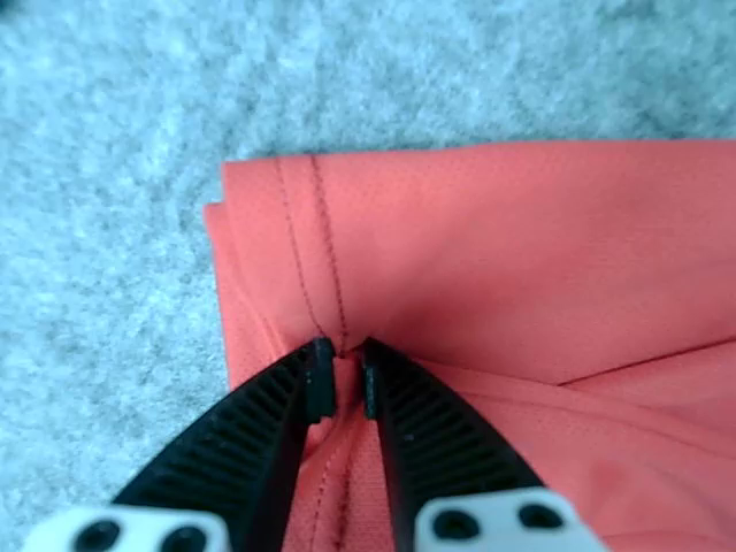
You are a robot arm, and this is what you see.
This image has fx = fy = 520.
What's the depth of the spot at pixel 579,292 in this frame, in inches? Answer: 4.5 in
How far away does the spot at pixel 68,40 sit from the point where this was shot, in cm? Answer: 9.7 cm
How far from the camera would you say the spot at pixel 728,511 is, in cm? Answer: 13.2 cm
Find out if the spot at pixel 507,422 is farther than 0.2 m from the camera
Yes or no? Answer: No
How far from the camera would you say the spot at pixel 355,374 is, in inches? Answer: 4.8 in
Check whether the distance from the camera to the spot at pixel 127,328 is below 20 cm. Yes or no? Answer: Yes
